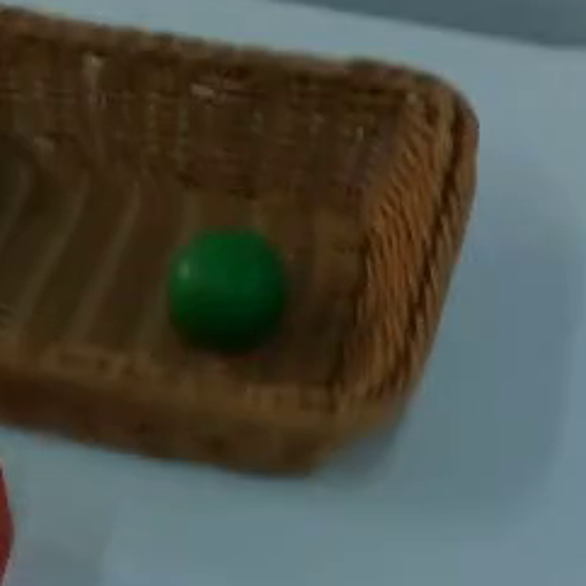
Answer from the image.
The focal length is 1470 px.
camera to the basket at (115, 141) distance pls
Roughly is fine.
It's about 62 centimetres away.
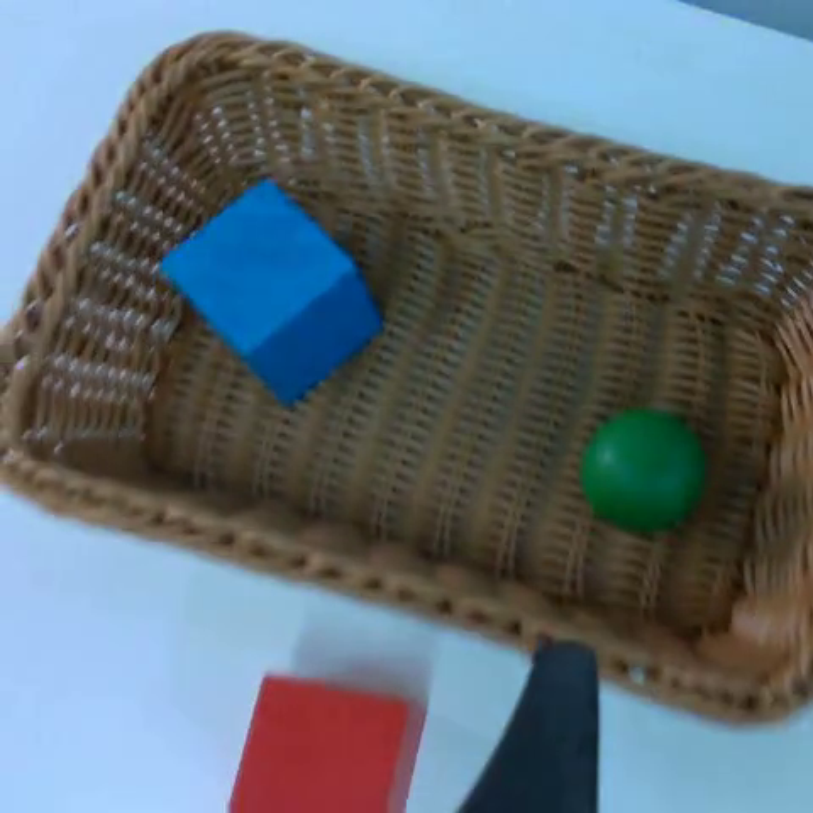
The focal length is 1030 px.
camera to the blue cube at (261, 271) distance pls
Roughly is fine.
It's about 36 centimetres away.
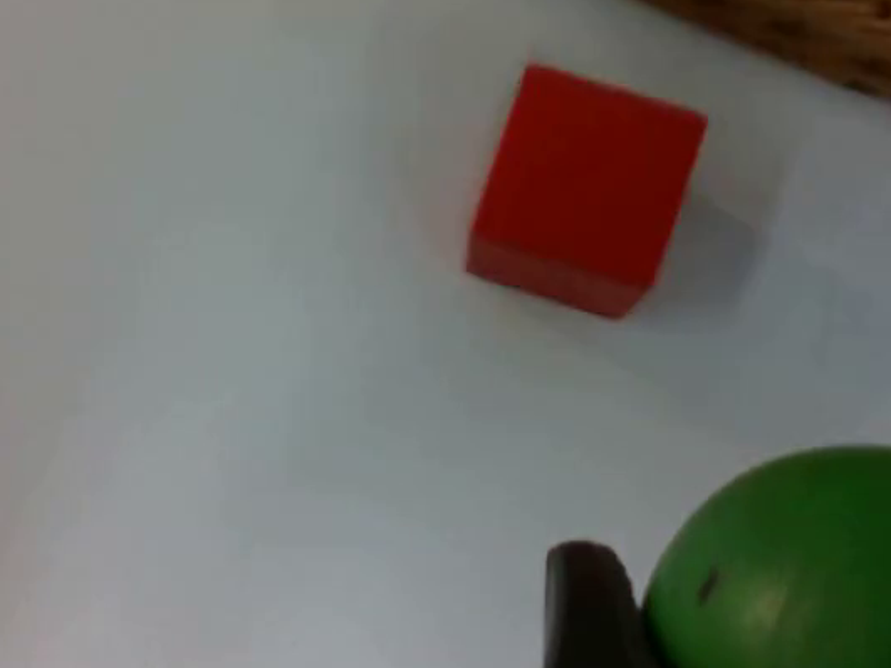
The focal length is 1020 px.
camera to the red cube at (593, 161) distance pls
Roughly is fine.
It's about 26 centimetres away.
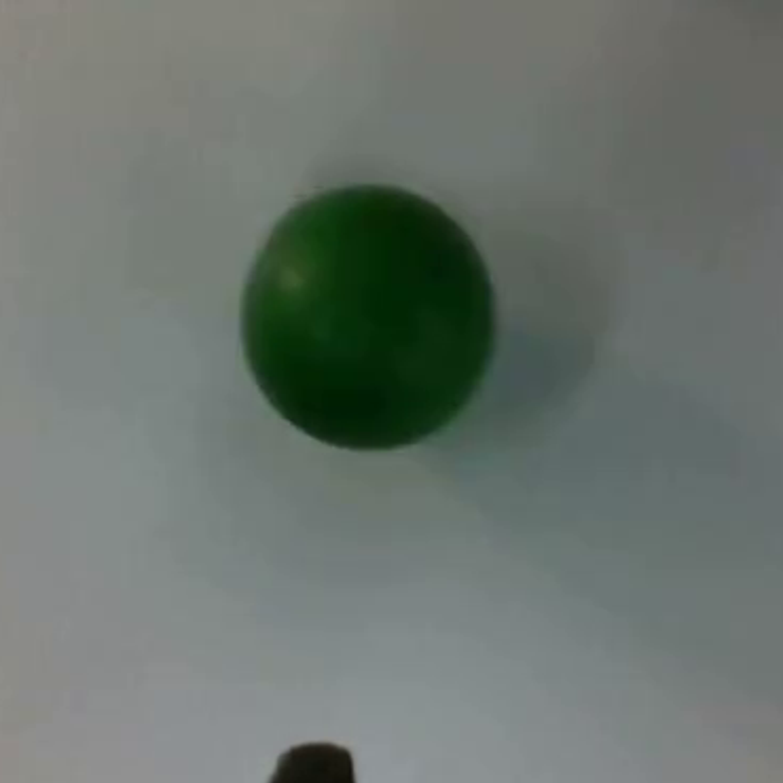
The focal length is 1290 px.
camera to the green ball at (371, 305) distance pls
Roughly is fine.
It's about 20 centimetres away.
